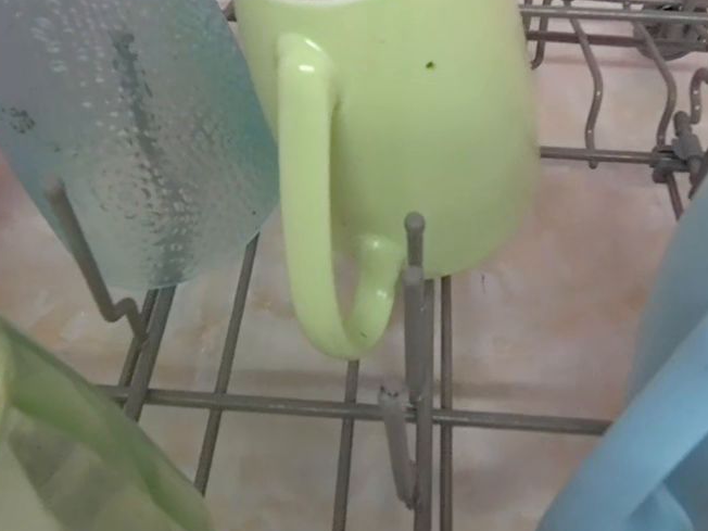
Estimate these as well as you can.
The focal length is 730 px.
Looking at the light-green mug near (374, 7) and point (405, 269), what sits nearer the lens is the light-green mug near (374, 7).
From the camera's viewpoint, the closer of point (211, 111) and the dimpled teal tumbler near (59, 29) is the dimpled teal tumbler near (59, 29).
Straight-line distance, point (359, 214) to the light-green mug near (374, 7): 6 centimeters.
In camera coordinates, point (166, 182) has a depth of 21 centimeters.
